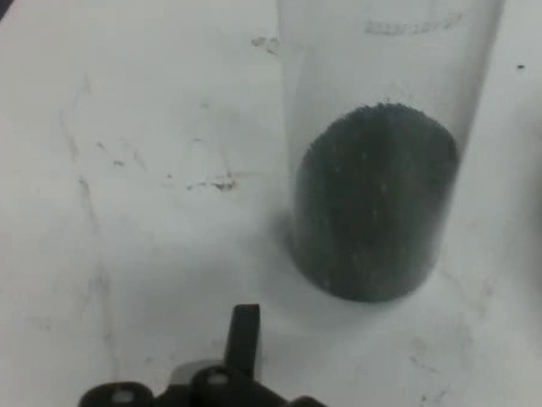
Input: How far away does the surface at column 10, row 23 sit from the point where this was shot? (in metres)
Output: 0.409 meters
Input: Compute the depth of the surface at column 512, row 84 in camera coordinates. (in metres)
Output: 0.363 meters
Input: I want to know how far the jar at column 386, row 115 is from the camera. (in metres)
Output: 0.204 meters
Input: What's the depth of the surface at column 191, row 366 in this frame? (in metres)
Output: 0.283 meters
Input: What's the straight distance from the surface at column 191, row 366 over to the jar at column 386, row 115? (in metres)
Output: 0.135 meters
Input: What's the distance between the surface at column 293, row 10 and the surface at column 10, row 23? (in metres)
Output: 0.270 meters
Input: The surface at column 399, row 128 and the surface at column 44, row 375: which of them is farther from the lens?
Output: the surface at column 44, row 375
